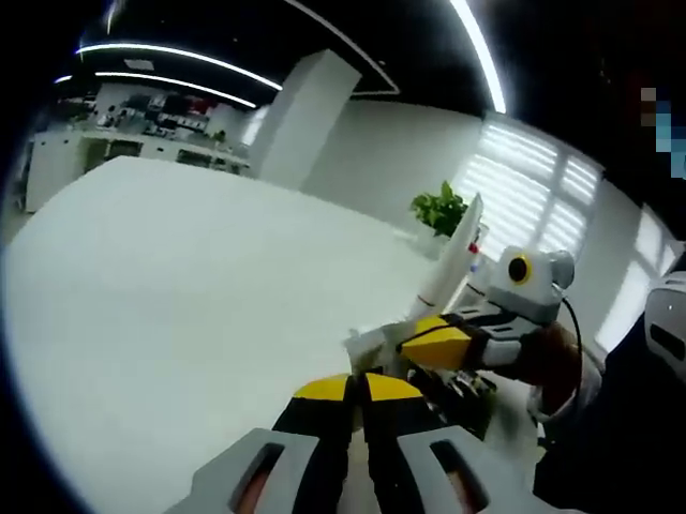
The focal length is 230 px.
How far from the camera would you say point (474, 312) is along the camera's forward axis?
19.4 centimetres

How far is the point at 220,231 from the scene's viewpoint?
0.908 feet

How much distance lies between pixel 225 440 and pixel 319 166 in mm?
4079

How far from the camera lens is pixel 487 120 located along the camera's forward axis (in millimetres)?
1994

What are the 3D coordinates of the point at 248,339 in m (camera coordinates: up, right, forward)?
(-0.049, -0.075, 0.144)

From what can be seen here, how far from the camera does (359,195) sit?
312.6 centimetres

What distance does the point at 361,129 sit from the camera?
10.295ft

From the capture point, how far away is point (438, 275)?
27.4 cm

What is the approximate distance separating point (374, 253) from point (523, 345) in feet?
1.450

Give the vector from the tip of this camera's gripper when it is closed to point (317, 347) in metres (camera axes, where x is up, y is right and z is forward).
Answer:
(-0.011, -0.026, 0.049)

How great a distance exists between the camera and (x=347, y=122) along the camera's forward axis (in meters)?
3.327

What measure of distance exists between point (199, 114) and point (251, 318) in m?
6.782

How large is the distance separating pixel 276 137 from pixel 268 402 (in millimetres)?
2768

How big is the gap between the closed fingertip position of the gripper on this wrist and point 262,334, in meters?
0.073

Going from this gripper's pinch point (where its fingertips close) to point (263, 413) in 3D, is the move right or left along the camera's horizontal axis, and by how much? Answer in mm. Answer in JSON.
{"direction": "left", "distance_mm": 47}

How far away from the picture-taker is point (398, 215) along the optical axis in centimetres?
277.3

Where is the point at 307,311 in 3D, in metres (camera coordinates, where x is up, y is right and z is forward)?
(-0.038, -0.045, 0.212)

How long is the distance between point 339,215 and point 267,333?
31.10 inches

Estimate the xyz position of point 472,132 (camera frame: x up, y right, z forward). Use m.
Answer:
(1.712, 1.459, 2.137)

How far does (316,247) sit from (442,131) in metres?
2.906

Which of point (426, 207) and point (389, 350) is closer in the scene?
point (389, 350)

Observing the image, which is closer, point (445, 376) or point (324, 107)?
point (445, 376)

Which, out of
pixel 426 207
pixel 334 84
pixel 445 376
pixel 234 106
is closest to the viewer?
pixel 445 376

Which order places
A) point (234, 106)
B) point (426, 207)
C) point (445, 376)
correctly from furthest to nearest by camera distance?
point (234, 106)
point (426, 207)
point (445, 376)

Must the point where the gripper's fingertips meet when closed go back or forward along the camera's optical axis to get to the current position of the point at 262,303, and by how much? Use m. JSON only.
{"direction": "forward", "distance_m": 0.066}

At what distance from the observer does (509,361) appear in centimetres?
13.9

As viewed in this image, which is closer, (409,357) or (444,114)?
(409,357)
